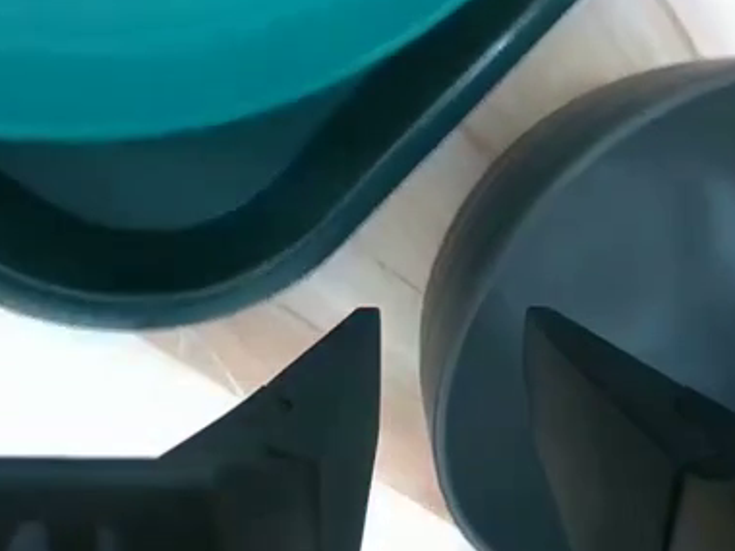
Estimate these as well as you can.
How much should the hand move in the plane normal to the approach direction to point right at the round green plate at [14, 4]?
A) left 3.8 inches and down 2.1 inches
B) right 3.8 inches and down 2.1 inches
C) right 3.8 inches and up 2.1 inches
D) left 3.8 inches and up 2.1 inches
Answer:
D
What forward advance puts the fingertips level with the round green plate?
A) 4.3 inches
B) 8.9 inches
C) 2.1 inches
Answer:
C
